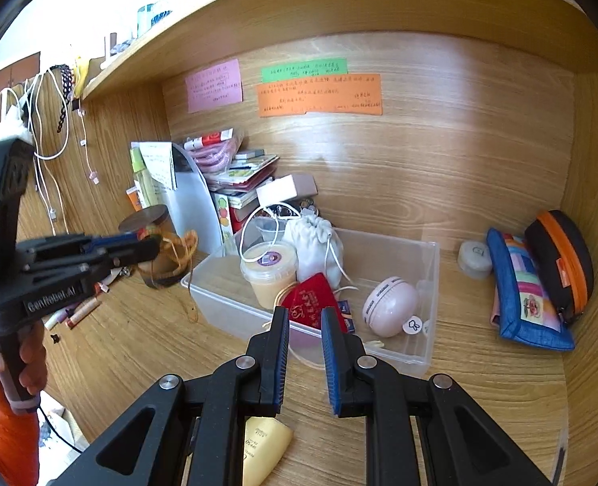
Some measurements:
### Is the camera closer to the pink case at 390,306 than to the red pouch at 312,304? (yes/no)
yes

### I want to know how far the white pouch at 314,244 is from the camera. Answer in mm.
270

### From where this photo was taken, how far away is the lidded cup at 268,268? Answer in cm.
27.4

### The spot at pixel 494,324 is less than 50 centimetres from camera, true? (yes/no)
yes

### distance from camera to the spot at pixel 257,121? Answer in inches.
15.8

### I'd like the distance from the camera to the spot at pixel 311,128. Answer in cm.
37.0

